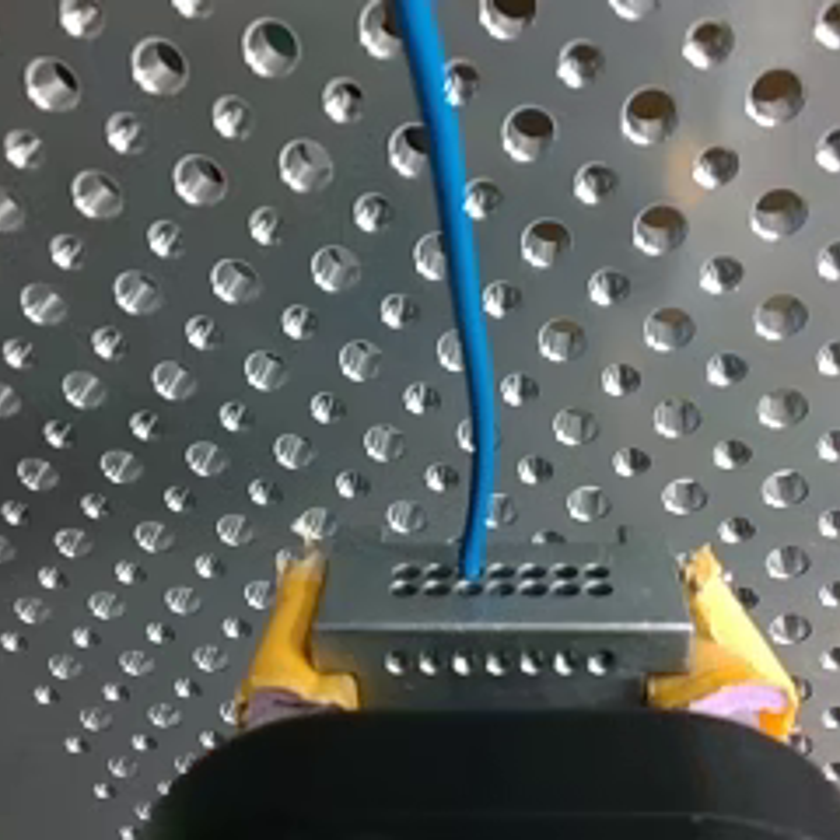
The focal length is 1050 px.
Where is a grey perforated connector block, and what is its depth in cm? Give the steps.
Location: (544, 638)
Opposite edges: (316, 623), (691, 628)
Size in pixels = sqrt((691 - 316)^2 + (628 - 623)^2) = 375 px
Physical size ≈ 4.0 cm
Distance from the camera = focal length * physical size / size in pixels = 1050 * 4.0 / 375 = 11.2 cm
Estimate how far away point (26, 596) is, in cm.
25.9
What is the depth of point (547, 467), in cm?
22.2
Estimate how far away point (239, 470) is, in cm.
22.9
